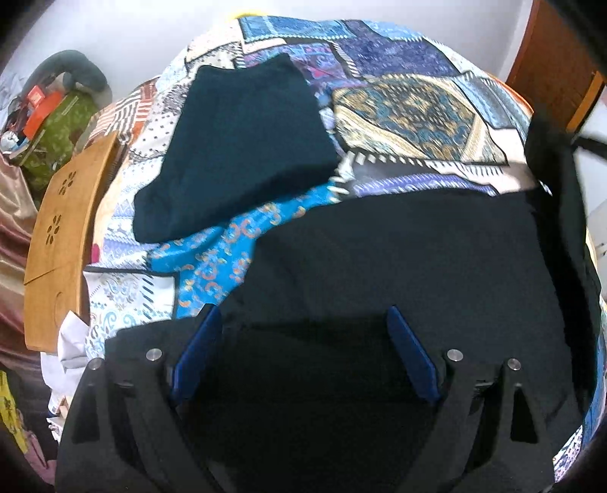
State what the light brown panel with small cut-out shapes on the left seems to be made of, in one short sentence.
It seems to be made of wood.
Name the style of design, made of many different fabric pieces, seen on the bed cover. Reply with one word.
Patchwork
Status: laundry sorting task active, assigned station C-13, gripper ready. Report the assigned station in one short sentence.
The assigned station is C-13.
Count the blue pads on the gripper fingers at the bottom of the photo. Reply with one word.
Two
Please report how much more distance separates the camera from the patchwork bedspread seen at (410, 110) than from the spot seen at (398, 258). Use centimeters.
8.9 cm.
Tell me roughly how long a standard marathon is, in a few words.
About 42.2 kilometres
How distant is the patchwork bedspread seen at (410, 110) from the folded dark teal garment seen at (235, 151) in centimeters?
20.6 cm.
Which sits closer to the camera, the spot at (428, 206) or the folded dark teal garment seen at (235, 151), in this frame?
The spot at (428, 206).
